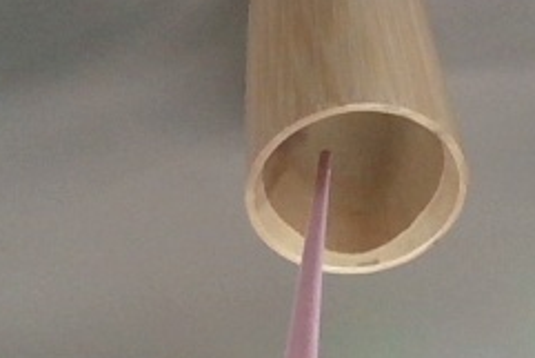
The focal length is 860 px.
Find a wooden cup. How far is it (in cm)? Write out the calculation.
Pixel: (342, 61)
Endpoints: (247, 101), (447, 101)
Size in the image = 447 - 247 = 200 px
Physical size ≈ 7.4 cm
Distance from the camera = focal length × physical size / size in the image = 860 × 7.4 / 200 = 31.8 cm
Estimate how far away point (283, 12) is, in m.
0.34
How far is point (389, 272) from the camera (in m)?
0.53
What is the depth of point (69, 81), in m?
0.42
